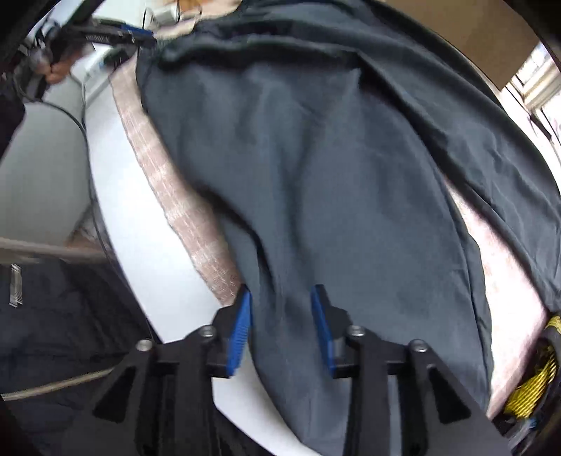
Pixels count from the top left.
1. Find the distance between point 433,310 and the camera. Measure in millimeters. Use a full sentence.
In this image, the depth of point 433,310 is roughly 147 mm.
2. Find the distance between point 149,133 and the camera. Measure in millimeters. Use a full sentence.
In this image, the depth of point 149,133 is roughly 198 mm.
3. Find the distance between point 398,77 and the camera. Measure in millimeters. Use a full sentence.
In this image, the depth of point 398,77 is roughly 181 mm.
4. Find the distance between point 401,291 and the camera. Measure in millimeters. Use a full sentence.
In this image, the depth of point 401,291 is roughly 153 mm.
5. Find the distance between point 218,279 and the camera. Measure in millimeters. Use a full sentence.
In this image, the depth of point 218,279 is roughly 166 mm.
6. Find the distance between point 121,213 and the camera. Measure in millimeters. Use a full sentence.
In this image, the depth of point 121,213 is roughly 182 mm.
